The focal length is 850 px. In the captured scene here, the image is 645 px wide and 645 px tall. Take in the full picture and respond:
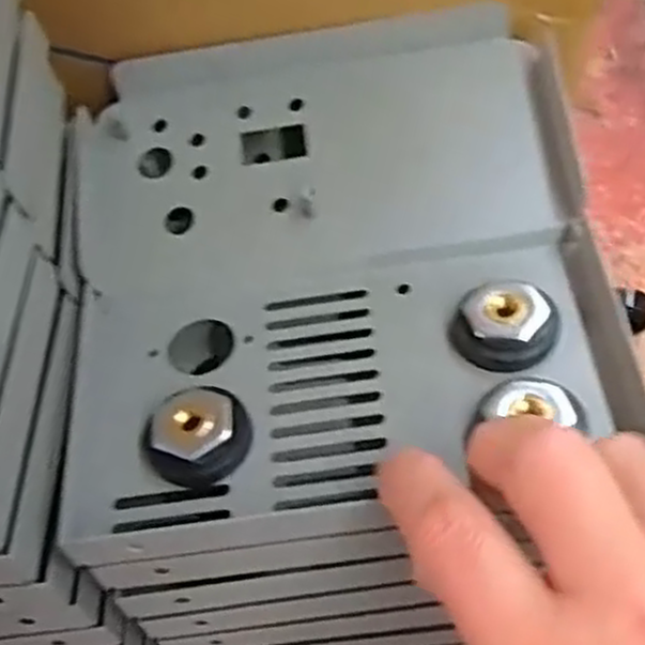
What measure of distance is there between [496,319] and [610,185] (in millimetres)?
331

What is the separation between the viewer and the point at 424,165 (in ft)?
0.937

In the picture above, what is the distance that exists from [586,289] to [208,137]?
0.138 meters

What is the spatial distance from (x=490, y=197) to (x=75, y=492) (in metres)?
0.156

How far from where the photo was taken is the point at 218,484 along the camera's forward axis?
233 mm

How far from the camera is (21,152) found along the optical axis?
0.245 m

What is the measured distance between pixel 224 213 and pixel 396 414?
0.305ft

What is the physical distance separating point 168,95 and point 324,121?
0.058 meters

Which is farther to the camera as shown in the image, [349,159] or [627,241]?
[627,241]

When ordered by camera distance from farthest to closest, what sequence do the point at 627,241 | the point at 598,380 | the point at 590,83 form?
the point at 590,83
the point at 627,241
the point at 598,380

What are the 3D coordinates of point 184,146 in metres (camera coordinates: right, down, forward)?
(-0.047, -0.059, 0.301)

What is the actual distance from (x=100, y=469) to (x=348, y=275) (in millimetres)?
97

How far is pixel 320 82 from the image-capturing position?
305 mm

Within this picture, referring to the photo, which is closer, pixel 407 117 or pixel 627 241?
pixel 407 117

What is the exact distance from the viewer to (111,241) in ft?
0.911

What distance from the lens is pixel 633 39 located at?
23.68 inches

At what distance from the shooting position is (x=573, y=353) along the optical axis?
24.5 cm

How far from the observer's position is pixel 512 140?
0.932ft

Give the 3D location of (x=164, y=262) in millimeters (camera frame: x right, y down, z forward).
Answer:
(-51, -18, 278)

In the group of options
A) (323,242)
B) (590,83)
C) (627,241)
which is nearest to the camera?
(323,242)

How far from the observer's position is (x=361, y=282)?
0.890 feet

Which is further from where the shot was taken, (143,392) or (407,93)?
(407,93)

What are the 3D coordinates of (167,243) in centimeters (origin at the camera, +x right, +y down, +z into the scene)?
(-5.0, -2.5, 28.2)
